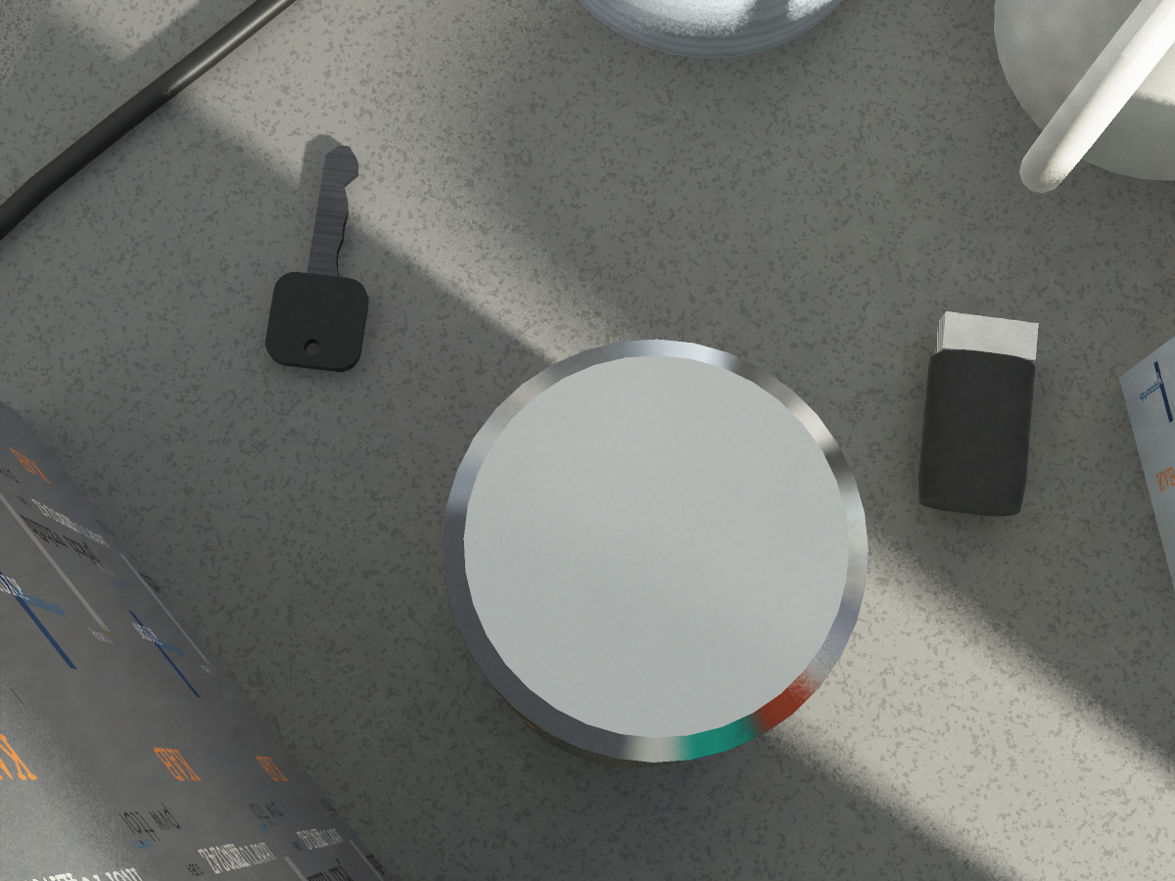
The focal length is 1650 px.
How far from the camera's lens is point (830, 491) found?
285 millimetres

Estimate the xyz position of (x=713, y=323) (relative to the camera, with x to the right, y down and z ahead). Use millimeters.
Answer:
(31, -29, 405)

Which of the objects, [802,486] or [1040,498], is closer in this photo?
[802,486]

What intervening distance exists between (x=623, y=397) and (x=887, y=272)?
0.142m

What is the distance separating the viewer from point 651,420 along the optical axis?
287mm

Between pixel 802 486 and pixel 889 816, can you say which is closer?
pixel 802 486

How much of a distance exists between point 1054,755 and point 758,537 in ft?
0.461

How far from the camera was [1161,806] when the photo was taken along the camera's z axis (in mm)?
383

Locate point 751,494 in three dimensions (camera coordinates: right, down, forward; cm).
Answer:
(2.8, 0.9, 28.5)

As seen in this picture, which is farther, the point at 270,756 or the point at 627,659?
the point at 270,756

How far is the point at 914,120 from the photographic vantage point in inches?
16.39

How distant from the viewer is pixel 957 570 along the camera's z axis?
0.393 m

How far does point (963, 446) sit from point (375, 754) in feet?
0.503

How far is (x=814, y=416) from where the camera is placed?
0.291 meters

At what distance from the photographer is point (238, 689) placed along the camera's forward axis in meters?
0.382

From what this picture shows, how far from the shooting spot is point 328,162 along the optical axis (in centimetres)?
40.9

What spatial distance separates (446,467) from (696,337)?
69 millimetres
